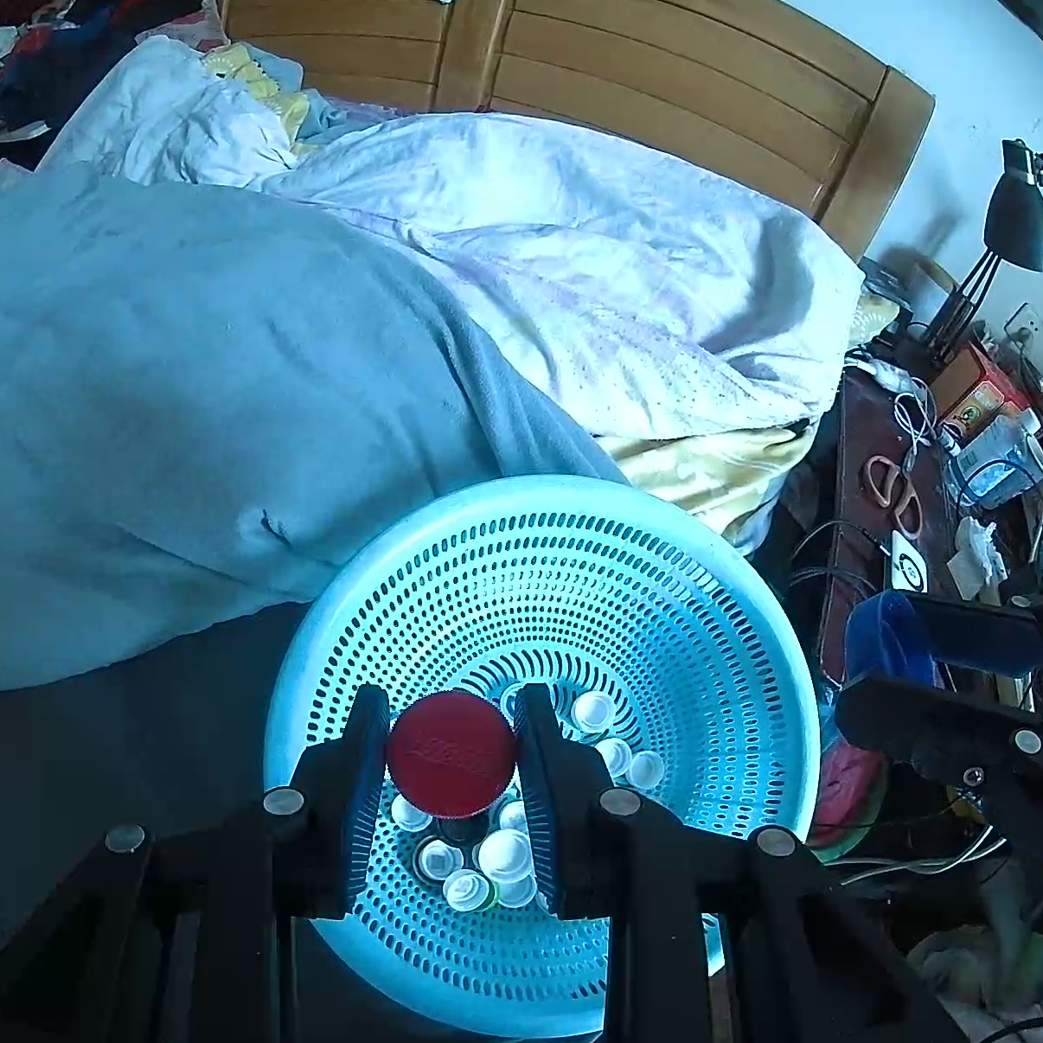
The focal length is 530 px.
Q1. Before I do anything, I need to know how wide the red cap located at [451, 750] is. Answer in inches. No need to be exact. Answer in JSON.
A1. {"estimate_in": 1}

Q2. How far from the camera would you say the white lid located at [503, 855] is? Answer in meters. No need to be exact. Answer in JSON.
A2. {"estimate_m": 0.35}

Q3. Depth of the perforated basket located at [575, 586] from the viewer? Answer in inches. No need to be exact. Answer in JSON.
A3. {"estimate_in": 17}

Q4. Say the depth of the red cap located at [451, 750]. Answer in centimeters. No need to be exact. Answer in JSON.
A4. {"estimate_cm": 11}

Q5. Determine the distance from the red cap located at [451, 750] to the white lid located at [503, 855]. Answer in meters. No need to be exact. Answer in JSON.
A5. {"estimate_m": 0.30}

